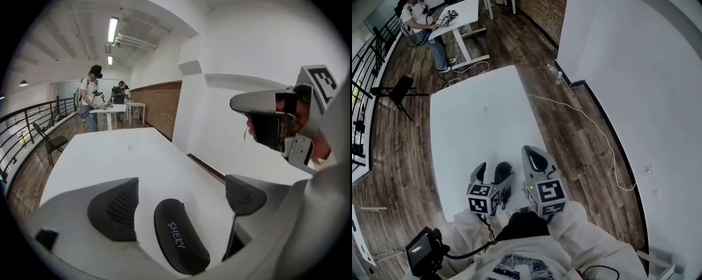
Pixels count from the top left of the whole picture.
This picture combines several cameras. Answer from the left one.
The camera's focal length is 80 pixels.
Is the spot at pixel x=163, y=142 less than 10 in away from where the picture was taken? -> Nope
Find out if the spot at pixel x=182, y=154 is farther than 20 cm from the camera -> Yep
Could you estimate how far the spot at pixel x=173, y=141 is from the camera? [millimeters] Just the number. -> 1479
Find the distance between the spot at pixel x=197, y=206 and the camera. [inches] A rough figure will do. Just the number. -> 7
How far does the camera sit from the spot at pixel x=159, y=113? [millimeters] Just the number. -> 2013
